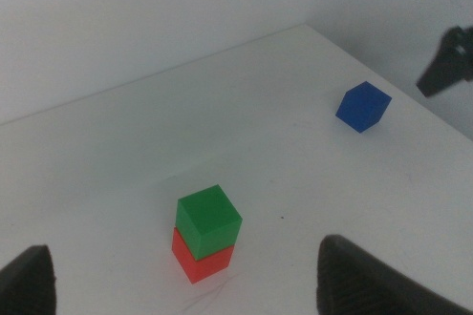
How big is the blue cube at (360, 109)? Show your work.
Physical size: about 6.7 cm
Opposite edges: (350, 125), (375, 88)
Size in pixels = sqrt((375 - 350)^2 + (125 - 88)^2) = 45 px
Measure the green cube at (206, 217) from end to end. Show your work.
Physical size: about 6.7 cm
Opposite edges: (195, 193), (220, 249)
Size in pixels = sqrt((220 - 195)^2 + (249 - 193)^2) = 61 px
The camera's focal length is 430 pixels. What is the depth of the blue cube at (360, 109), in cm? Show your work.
Distance from the camera = focal length * physical size / size in pixels = 430 * 6.7 / 45 = 64.0 cm
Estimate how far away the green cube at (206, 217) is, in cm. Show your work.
Distance from the camera = focal length * physical size / size in pixels = 430 * 6.7 / 61 = 47.2 cm
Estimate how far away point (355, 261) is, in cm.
9.9
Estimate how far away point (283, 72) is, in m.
0.807
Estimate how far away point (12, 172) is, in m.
0.619
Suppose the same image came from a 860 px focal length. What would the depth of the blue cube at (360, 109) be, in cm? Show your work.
Distance from the camera = focal length * physical size / size in pixels = 860 * 6.7 / 45 = 128.0 cm
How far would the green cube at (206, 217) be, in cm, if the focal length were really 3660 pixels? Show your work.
Distance from the camera = focal length * physical size / size in pixels = 3660 * 6.7 / 61 = 402.0 cm
